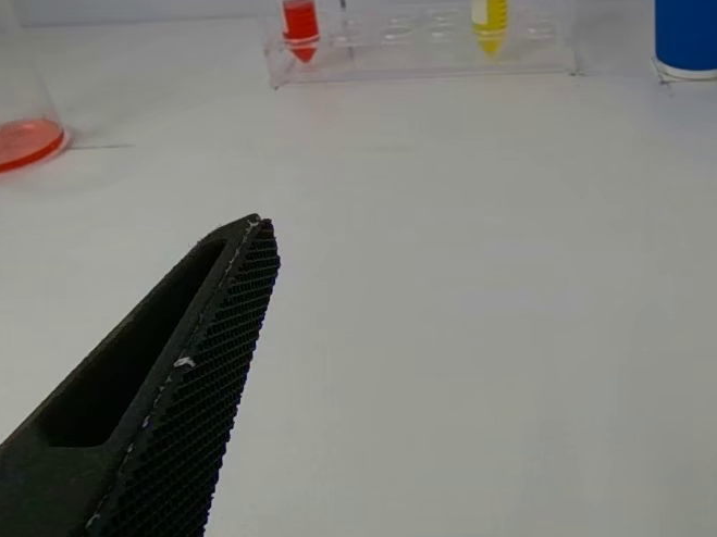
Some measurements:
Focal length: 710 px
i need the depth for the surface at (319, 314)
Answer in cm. 34.3 cm.
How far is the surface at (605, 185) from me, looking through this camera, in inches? 15.5 in.
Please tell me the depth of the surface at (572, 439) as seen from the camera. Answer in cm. 25.9 cm.
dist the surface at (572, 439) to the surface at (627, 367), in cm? 4.5 cm.
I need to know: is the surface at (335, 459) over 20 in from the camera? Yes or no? No.
